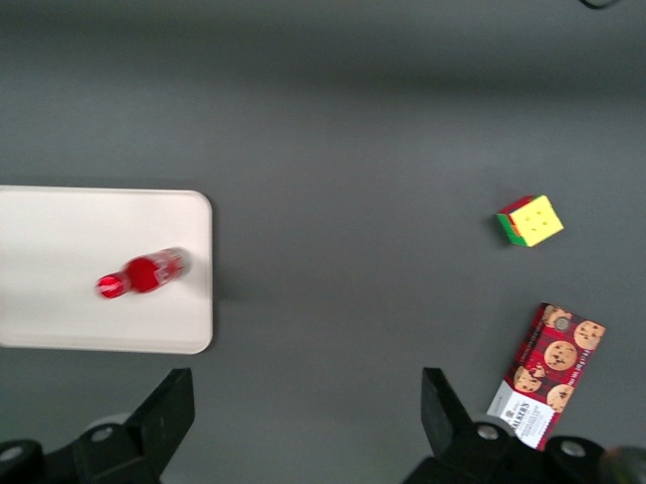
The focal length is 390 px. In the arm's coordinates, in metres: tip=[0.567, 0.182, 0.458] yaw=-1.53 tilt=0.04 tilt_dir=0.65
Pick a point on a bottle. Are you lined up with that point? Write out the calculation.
Bottle: at (146, 272)
Spot straight below the gripper: (331, 248)
Gap right in the picture: about -0.233 m
Gap up in the picture: about -0.013 m
Picture right, in the arm's axes = (cos(yaw), sin(yaw)) = (cos(-1.53), sin(-1.53)) = (0.041, -0.999)
Picture up, in the arm's axes = (-sin(yaw), cos(yaw)) = (0.999, 0.041)
Move = gap right * picture right + gap up * picture up = -0.233 * (0.041, -0.999) + (-0.013) * (0.999, 0.041) = (-0.023, 0.232) m
Goal = tip + move = (0.567, 0.182) + (-0.023, 0.232) = (0.544, 0.414) m
Distance to move = sqrt((-0.023)^2 + 0.232^2) = 0.233 m
Lined up (within 0.02 m)? 0.233 >= 0.02, so no
